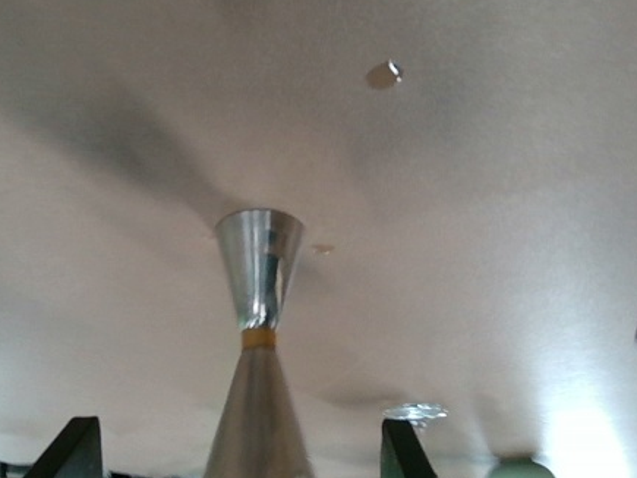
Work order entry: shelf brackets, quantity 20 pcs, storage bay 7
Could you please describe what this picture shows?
A shiny hourglass-shaped metal object with an orange-brown band at its narrow middle stands on a glossy, light-coloured surface, with dark gripper fingers at the bottom edge and a bright glare at the lower right.
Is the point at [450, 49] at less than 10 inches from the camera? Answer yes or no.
yes
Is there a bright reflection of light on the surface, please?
Yes, there is.
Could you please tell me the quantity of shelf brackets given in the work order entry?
The quantity of shelf brackets is 20 pcs.
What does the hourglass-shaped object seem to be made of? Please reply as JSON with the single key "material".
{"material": "metal"}
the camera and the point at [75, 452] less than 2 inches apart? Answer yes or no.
no
